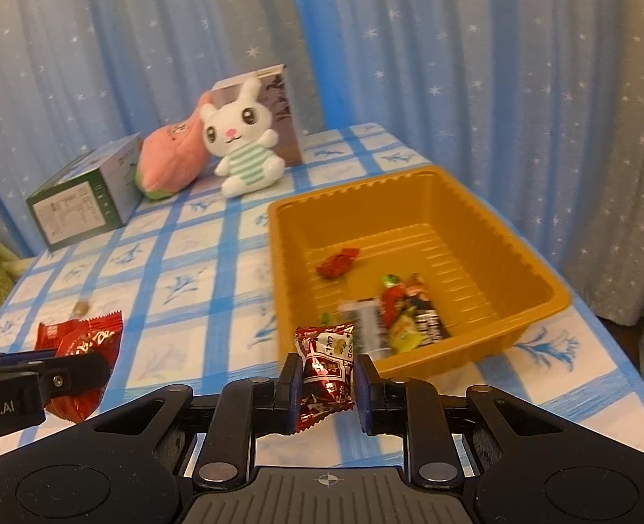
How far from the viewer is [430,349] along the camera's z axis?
0.23 m

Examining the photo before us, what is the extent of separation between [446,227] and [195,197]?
1.544 ft

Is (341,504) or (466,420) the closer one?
(341,504)

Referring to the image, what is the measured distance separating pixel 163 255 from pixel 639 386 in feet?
1.95

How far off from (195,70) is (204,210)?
1.551 feet

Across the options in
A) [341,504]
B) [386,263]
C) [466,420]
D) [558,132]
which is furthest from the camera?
[558,132]

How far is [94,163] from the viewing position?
0.62 metres

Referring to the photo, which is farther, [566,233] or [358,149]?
[566,233]

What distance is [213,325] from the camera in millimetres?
388

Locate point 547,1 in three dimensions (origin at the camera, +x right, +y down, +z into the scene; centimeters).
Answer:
(52.6, -62.0, 60.8)

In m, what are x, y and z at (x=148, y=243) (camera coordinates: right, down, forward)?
(-0.279, -0.031, 0.565)

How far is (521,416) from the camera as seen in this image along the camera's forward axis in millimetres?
74

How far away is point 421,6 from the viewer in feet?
2.19

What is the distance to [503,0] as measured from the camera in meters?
0.61

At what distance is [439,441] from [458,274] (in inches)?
13.08

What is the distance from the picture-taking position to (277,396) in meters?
0.10

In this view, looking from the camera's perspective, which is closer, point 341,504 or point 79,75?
point 341,504

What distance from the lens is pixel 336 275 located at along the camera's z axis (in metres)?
0.40

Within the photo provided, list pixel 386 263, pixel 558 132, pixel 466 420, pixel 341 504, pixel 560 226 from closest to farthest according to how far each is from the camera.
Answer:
pixel 341 504, pixel 466 420, pixel 386 263, pixel 558 132, pixel 560 226

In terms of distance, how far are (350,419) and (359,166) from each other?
465mm

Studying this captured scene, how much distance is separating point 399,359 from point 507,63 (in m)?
0.80

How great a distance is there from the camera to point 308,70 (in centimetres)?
78.9

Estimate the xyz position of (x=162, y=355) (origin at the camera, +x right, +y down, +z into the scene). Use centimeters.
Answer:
(-16.9, 9.7, 36.5)
